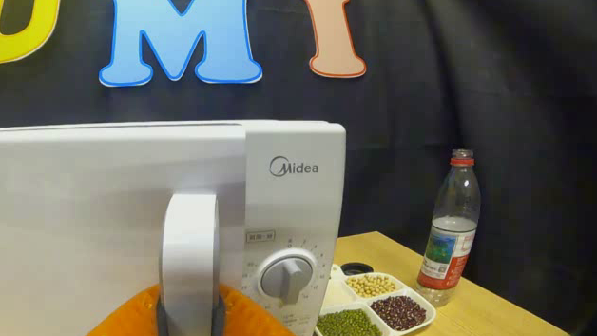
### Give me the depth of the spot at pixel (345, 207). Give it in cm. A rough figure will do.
75 centimeters.

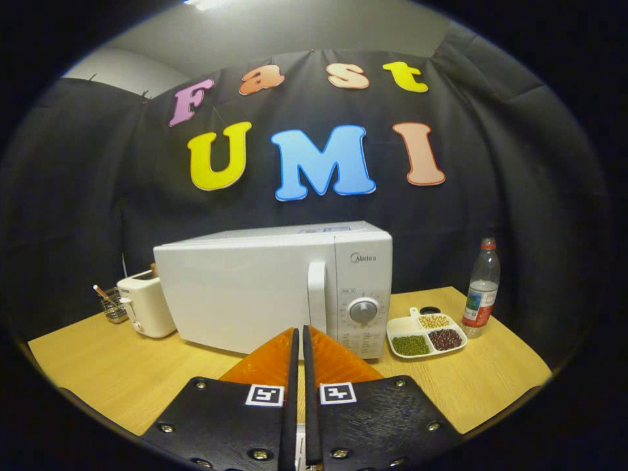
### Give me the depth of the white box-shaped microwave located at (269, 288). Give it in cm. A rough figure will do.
28 centimeters.

